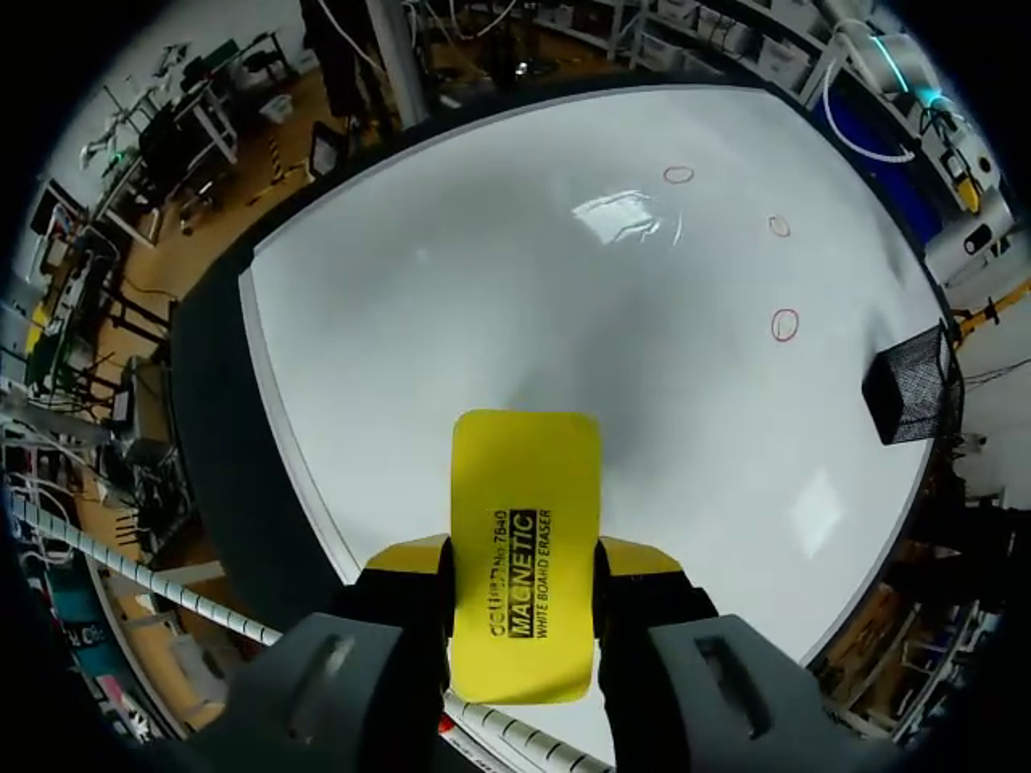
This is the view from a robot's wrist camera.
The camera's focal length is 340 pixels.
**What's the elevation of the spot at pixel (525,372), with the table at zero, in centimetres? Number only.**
0.0

